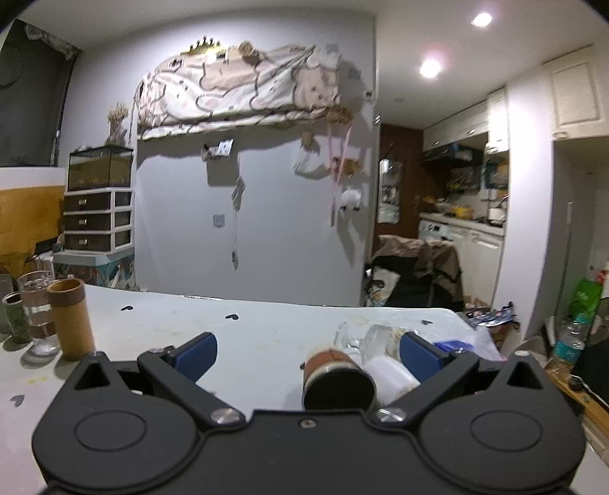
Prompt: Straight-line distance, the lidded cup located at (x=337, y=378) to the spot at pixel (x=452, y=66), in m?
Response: approx 2.018 m

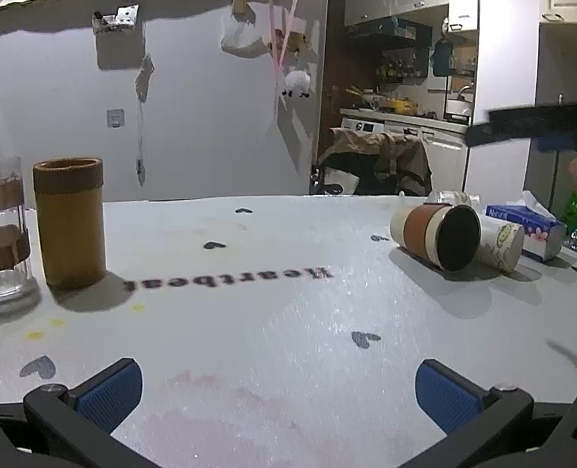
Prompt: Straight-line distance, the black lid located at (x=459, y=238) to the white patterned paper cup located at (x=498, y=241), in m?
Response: approx 0.058 m

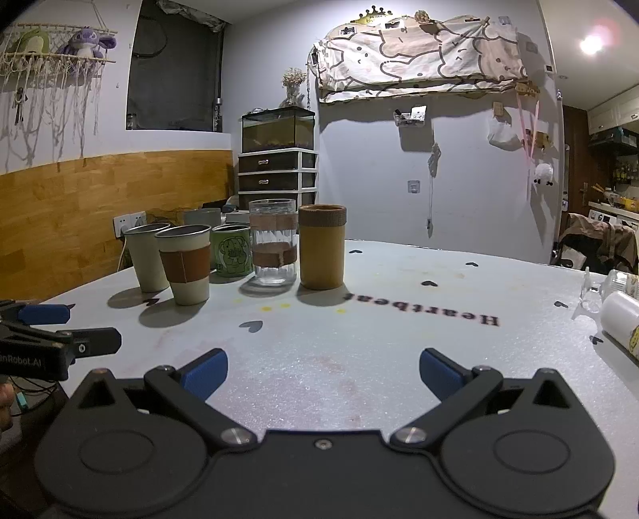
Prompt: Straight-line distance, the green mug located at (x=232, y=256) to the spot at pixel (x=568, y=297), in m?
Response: approx 0.586 m

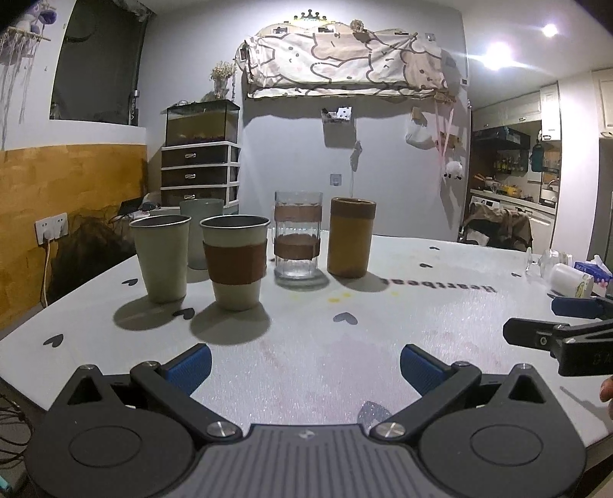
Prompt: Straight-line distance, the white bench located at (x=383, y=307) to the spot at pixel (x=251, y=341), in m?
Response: approx 0.178 m

